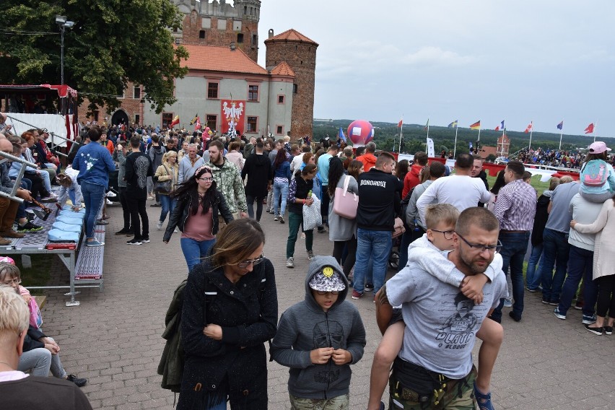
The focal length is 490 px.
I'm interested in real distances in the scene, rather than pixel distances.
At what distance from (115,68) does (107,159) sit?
883 inches

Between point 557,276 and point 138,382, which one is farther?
point 557,276

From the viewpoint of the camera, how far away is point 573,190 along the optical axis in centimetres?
685

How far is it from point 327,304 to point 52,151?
15983 millimetres

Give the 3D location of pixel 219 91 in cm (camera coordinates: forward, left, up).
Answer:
(6034, 1084, 1393)

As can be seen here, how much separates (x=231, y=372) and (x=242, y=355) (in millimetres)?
116

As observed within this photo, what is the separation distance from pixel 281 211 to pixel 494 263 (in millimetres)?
10068

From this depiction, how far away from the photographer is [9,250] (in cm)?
616

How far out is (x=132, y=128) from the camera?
40.7 metres

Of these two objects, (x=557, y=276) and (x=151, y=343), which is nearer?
(x=151, y=343)

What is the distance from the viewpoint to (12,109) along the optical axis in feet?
72.2

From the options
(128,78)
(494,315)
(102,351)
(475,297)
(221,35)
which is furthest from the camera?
(221,35)

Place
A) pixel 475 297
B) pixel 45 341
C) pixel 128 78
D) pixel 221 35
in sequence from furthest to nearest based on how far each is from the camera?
pixel 221 35 → pixel 128 78 → pixel 45 341 → pixel 475 297

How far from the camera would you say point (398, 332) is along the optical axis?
2896mm

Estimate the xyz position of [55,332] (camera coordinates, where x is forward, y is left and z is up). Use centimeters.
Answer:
(558, 286, -144)

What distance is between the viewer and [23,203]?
7453mm

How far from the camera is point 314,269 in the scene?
2.97 metres

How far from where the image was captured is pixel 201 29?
7488 cm

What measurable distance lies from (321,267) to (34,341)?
263 cm

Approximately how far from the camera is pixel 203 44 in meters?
74.6

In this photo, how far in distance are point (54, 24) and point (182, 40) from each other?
49021mm

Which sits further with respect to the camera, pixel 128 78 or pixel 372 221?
pixel 128 78

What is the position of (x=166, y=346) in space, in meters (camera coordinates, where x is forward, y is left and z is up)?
(3.21, 0.92, -0.92)
